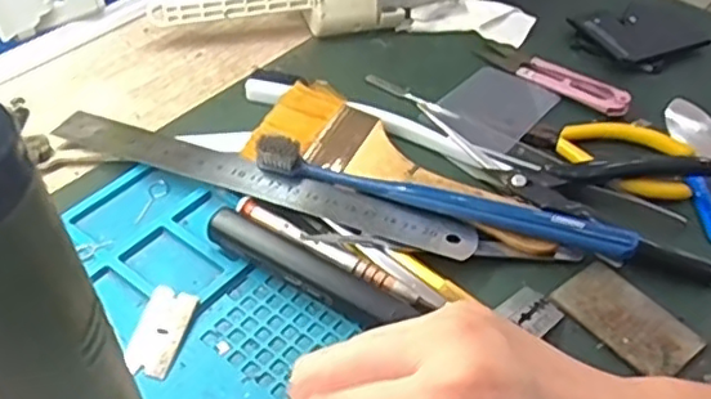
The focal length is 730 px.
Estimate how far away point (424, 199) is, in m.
0.34
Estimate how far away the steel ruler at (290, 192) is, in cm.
36.1
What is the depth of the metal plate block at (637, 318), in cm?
32.4
